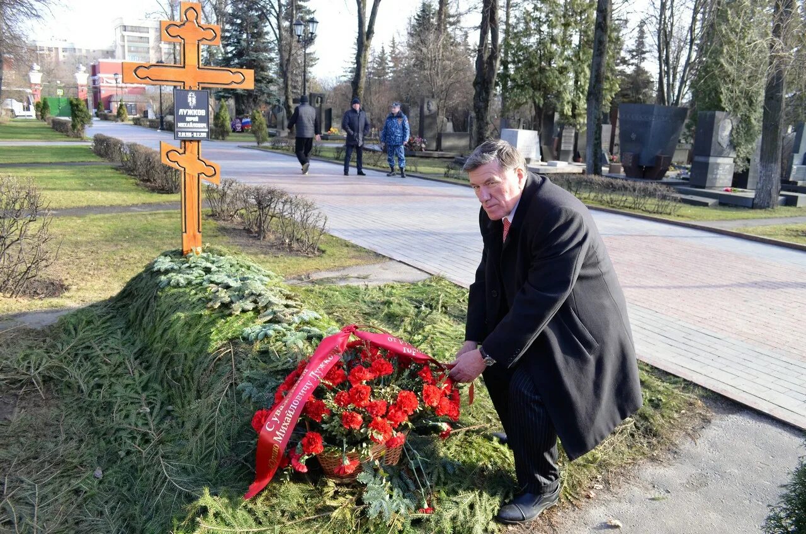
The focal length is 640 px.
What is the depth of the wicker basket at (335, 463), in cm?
257.8
